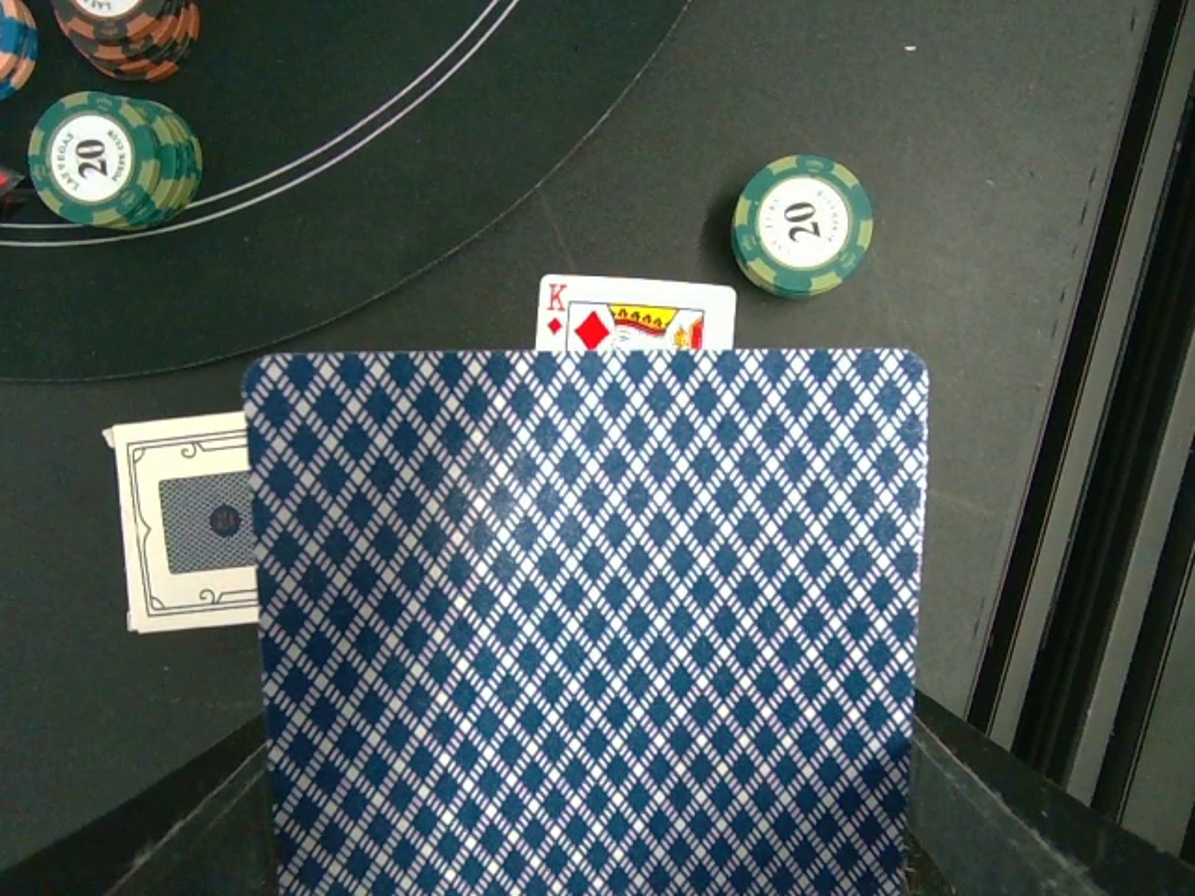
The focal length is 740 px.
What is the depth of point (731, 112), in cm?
22.9
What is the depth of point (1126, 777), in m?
0.23
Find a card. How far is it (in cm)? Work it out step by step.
Location: (587, 312)
Edges: (538, 312), (734, 312)
Size in pixels = 734 - 538 = 196 px
Actual size ~ 6.2 cm
Distance = focal length * actual size / size in pixels = 740 * 6.2 / 196 = 23.4 cm
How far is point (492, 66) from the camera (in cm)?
23.1
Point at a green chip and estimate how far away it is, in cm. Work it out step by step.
Location: (803, 213)
Edges: (802, 155), (802, 295)
Size in pixels = 295 - 155 = 140 px
Actual size ~ 4.1 cm
Distance = focal length * actual size / size in pixels = 740 * 4.1 / 140 = 21.7 cm
